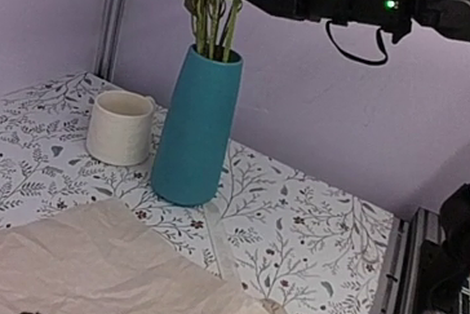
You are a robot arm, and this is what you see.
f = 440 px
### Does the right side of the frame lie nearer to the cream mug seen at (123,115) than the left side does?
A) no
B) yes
A) no

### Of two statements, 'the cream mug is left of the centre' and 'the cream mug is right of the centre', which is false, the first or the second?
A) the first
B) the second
B) the second

